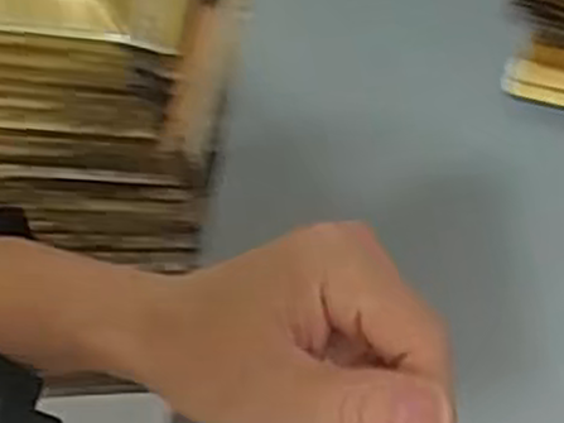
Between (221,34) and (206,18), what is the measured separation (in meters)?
0.02

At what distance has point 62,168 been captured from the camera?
66.2cm

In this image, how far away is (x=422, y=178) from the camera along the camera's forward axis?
0.49m

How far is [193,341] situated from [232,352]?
0.01 meters

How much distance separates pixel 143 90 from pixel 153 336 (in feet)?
0.96

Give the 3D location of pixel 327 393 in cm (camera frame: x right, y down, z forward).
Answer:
(1.5, 5.7, 29.8)

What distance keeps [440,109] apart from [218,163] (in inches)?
5.07

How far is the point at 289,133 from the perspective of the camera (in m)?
0.53

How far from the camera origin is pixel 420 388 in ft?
0.95

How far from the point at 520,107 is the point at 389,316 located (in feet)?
0.73

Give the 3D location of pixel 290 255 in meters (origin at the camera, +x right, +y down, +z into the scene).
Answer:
(0.004, 0.014, 0.313)

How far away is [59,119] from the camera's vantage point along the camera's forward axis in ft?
2.06

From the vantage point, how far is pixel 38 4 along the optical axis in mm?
600

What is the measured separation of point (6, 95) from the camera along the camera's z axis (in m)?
0.62

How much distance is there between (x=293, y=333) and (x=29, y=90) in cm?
35.5

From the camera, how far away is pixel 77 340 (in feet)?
1.16

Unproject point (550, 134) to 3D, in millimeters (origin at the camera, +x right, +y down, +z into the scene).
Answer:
(139, -40, 469)

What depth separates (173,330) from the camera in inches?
13.12
